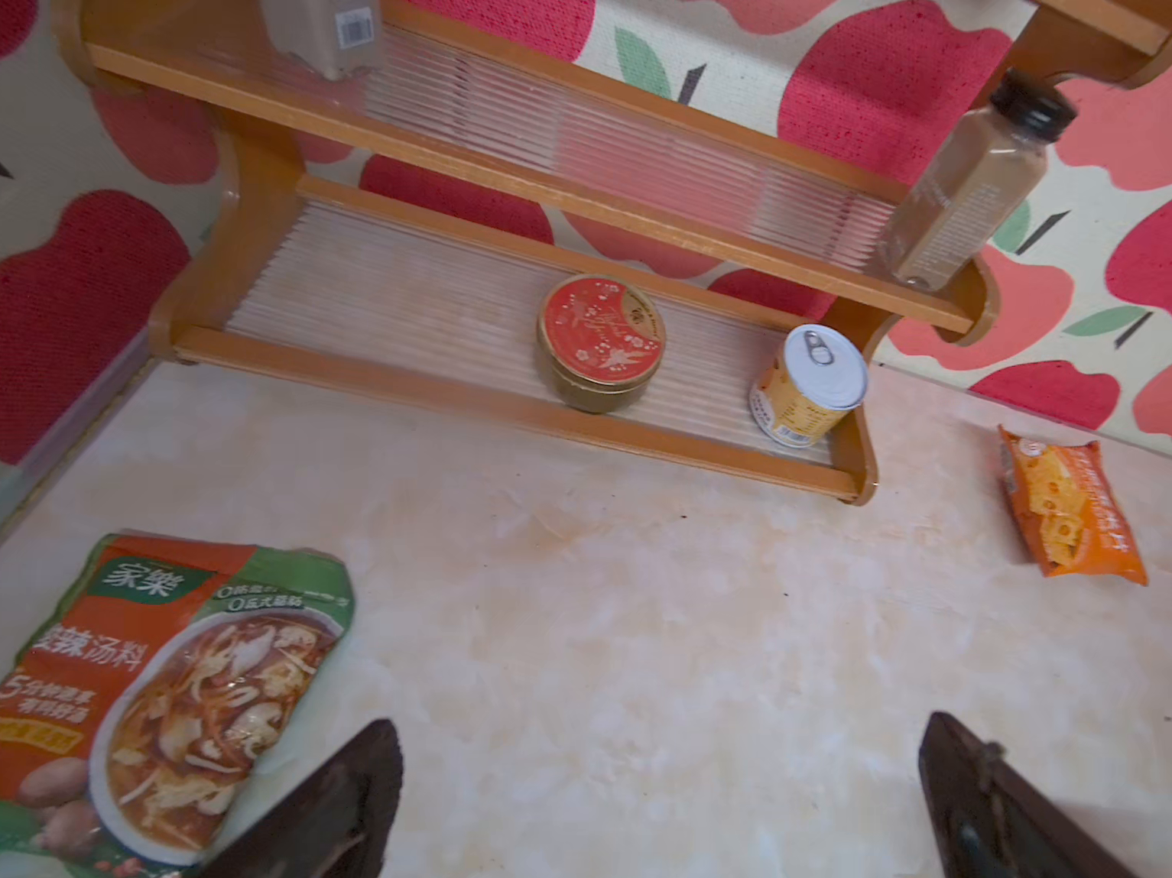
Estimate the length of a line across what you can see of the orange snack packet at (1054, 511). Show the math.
Actual size ≈ 9.0 cm
Edge pixels: (1018, 525), (1110, 491)
Size in pixels = √((1110 − 1018)² + (525 − 491)²) = 98 px
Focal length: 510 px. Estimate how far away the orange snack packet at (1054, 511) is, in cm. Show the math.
Depth = focal length × actual size ÷ size in pixels = 510 × 9.0 ÷ 98 = 46.8 cm
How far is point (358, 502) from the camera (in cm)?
31.4
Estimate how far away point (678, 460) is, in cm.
37.5
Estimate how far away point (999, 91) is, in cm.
26.4
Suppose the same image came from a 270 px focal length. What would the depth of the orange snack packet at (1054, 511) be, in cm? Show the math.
Depth = focal length × actual size ÷ size in pixels = 270 × 9.0 ÷ 98 = 24.8 cm
